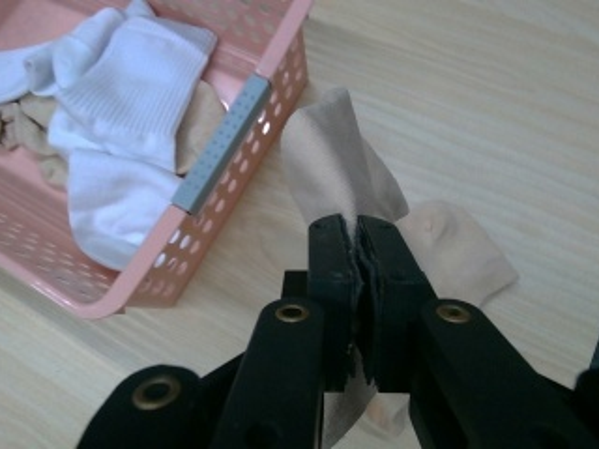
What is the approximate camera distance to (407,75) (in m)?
0.289

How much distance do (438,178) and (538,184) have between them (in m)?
0.063

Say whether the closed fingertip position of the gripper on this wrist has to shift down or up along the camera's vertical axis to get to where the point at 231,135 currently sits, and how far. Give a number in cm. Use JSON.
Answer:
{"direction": "up", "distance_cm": 5.0}

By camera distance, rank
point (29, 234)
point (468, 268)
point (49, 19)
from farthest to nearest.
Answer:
point (49, 19)
point (29, 234)
point (468, 268)

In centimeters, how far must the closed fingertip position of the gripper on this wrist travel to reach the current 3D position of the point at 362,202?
3.0

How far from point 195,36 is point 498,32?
0.730ft

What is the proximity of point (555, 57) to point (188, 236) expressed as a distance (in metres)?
0.276

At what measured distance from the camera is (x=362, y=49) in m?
0.299

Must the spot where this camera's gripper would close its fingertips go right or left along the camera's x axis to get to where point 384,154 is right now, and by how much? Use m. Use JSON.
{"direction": "right", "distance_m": 0.045}

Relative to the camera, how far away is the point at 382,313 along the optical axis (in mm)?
77

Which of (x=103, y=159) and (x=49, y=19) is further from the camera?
(x=49, y=19)

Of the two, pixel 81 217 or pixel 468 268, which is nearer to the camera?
pixel 468 268

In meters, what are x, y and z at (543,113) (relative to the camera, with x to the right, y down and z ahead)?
(0.165, -0.075, 0.267)

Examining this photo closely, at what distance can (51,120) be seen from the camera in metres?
0.278

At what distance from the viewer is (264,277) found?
0.265 m

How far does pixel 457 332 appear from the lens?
65mm

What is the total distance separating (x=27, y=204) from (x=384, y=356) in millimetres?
314

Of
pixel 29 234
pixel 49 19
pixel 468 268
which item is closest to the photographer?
pixel 468 268

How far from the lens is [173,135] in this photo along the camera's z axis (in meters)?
0.279

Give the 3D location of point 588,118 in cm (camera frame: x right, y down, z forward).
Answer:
(19.3, -7.0, 26.2)

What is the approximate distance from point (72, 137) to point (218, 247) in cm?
12.4

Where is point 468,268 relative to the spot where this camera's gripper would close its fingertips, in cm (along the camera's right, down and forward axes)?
(9.1, 2.1, 13.3)

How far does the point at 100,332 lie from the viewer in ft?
0.891

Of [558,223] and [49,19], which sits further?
[49,19]

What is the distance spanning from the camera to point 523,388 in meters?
0.053

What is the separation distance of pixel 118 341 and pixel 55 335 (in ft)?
0.150

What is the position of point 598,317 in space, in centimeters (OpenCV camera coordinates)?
(17.5, 5.4, 23.0)
